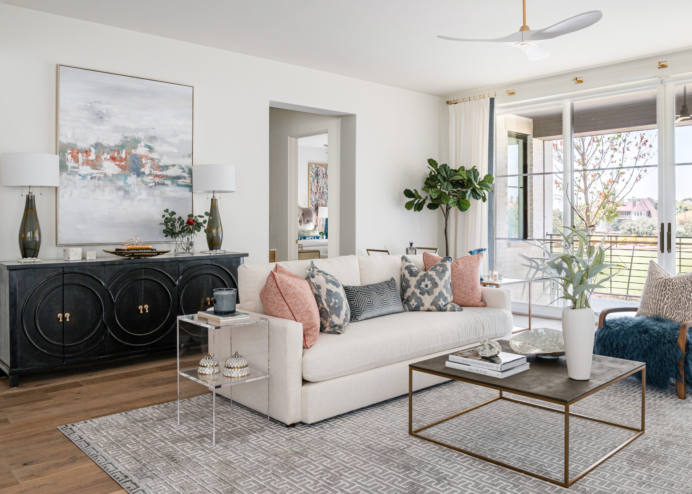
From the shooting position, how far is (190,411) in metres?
3.18

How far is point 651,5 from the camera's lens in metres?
4.14

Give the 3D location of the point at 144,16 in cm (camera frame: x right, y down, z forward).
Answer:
(-162, -186, 426)

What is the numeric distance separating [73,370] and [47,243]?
40.0 inches

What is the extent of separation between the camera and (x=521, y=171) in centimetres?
669

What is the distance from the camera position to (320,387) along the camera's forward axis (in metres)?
2.91

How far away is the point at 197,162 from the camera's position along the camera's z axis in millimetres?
5004

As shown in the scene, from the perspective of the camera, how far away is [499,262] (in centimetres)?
692

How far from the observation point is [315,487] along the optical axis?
7.37 feet

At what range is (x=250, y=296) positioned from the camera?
3332 millimetres

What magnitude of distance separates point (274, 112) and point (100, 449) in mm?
5769

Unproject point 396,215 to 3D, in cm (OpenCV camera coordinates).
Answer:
(65, -41, 687)

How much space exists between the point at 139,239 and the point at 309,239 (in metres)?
4.40

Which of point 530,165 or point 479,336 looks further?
point 530,165

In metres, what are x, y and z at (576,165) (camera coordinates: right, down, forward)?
(2.69, -0.96, 6.18)

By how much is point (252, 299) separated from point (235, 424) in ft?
2.51

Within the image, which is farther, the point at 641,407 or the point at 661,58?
the point at 661,58

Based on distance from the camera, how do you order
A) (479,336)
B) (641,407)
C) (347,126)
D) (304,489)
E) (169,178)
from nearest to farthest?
(304,489) → (641,407) → (479,336) → (169,178) → (347,126)

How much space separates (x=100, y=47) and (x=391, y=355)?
11.5 feet

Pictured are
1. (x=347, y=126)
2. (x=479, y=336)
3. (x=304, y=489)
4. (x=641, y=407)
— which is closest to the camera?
(x=304, y=489)

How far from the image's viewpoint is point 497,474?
2.37 m

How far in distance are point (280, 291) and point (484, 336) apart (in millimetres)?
1730

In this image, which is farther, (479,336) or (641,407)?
(479,336)
